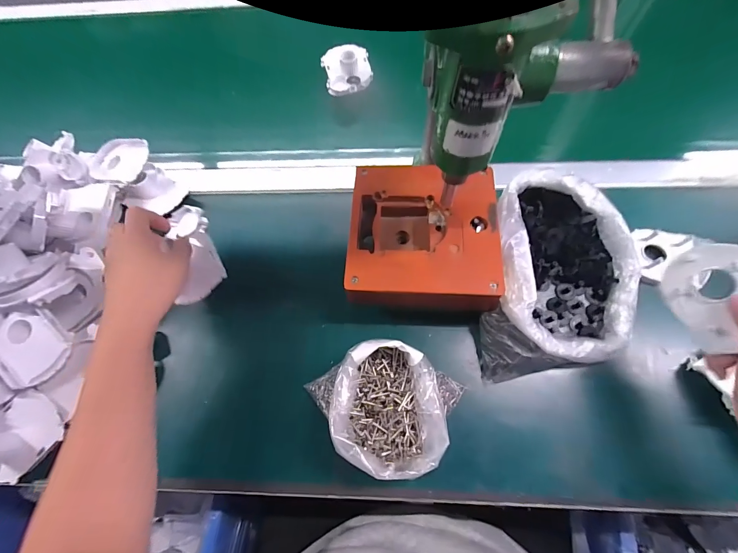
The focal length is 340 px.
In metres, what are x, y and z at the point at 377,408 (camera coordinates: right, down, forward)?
(0.008, 0.119, 0.303)

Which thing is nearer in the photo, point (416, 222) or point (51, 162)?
point (416, 222)

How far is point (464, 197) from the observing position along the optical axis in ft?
1.164

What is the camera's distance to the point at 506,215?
36.0 centimetres

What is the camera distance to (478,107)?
7.58 inches

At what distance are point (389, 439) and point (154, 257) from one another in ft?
0.884

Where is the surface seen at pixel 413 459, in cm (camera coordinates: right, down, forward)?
(3.8, 15.7, 28.8)

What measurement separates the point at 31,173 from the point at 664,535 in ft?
3.575

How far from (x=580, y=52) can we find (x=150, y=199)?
0.463 meters

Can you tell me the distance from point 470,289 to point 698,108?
48.82 inches

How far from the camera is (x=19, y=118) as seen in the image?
1.024m

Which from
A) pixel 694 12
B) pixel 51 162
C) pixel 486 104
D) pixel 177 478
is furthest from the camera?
pixel 694 12

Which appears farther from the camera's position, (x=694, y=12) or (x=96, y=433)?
(x=694, y=12)

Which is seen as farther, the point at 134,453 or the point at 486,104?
the point at 134,453

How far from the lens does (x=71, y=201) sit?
41.4 centimetres

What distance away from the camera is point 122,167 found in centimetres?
43.5

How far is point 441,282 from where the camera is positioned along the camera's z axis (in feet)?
1.074

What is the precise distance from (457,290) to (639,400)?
25.0 centimetres

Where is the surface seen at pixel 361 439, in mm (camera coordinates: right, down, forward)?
(-6, 141, 291)

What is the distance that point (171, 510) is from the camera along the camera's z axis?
1.729 feet

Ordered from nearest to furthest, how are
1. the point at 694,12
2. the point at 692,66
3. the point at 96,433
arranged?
the point at 96,433 → the point at 694,12 → the point at 692,66

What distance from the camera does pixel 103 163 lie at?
44.2 cm
